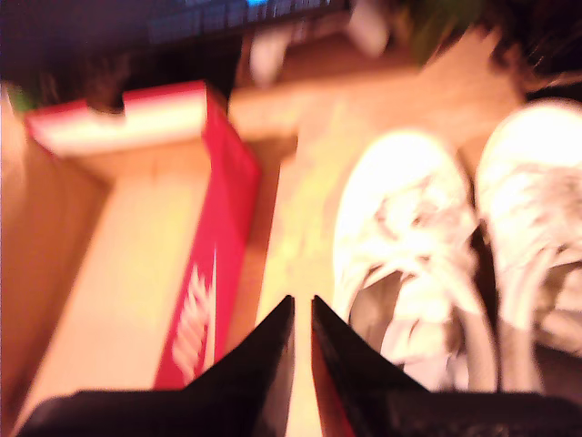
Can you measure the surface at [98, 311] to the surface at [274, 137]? approx 0.242 meters
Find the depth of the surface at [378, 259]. Roughly 0.268 meters from the viewpoint.
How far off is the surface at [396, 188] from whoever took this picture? Roughly 0.305 meters from the viewpoint.
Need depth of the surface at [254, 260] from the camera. Roughly 0.365 meters from the viewpoint.
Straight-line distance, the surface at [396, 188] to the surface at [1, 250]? roughly 0.347 meters
